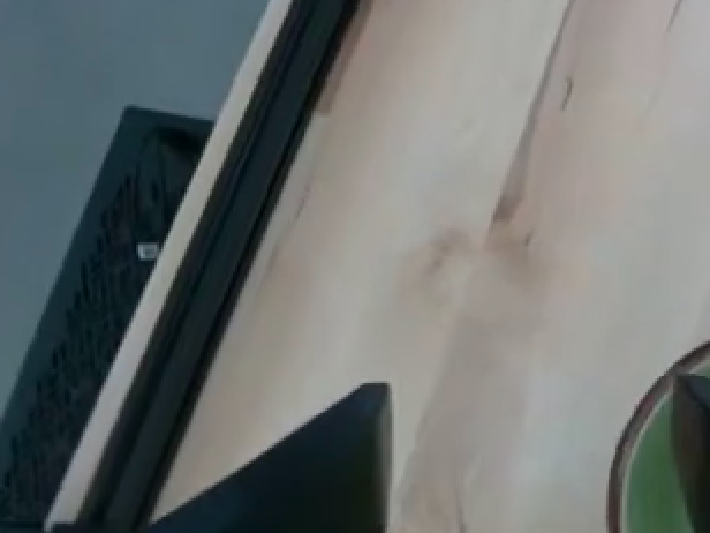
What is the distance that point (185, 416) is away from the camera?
0.32m

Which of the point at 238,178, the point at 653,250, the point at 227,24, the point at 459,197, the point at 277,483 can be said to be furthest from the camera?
the point at 227,24

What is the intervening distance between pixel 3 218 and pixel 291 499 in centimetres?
160.2

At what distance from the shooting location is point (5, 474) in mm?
659

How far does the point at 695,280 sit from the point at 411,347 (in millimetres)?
111

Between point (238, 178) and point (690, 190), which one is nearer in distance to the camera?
point (690, 190)

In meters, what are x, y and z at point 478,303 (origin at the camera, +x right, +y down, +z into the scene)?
(0.049, 0.015, 0.291)

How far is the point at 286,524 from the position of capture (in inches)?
2.58

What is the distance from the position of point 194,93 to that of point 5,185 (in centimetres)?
42.2

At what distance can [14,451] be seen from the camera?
0.66 m

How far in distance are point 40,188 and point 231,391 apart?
1328 mm

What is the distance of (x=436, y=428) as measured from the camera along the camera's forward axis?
0.928 ft

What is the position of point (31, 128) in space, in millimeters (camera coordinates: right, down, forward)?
(-624, -269, 1563)

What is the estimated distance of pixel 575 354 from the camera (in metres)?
0.27

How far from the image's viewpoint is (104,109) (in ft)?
4.95

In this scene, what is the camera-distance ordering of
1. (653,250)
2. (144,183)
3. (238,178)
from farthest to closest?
(144,183), (238,178), (653,250)

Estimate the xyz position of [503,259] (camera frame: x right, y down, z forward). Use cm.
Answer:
(5.9, -0.3, 29.2)

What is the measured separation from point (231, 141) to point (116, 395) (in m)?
0.12

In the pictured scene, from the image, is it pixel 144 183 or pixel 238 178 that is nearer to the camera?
pixel 238 178

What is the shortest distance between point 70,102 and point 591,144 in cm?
143.4

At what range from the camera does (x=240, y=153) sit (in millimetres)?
335

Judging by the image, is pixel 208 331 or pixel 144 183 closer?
pixel 208 331

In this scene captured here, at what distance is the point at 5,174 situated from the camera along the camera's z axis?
5.100ft
